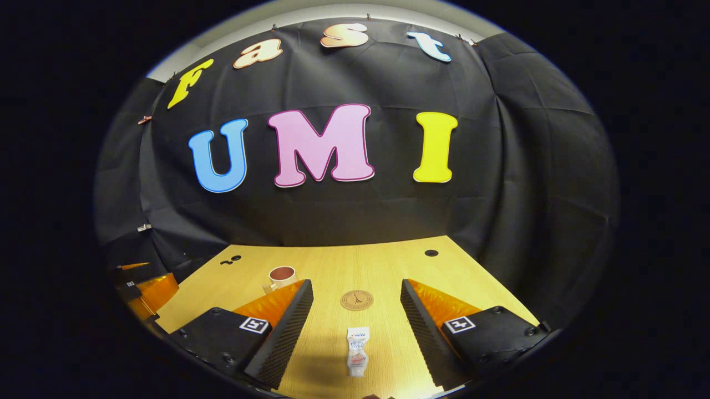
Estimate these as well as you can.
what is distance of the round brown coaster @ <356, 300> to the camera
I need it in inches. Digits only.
16.8
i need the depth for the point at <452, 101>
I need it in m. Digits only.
0.528
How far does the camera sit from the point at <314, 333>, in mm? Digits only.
301
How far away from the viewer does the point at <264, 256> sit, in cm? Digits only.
66.3
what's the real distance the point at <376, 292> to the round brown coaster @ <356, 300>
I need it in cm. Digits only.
6.4
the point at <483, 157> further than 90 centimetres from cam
no
